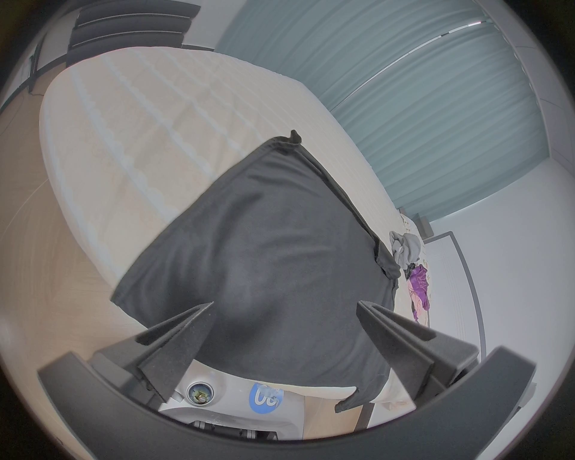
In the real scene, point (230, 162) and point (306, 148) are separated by 0.263 m, point to point.
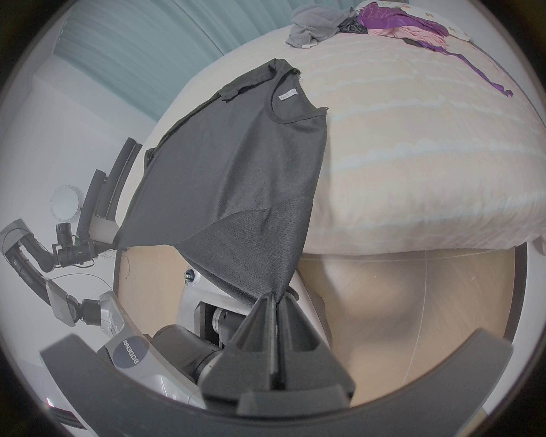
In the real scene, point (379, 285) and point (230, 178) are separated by 0.551 m, point to point.
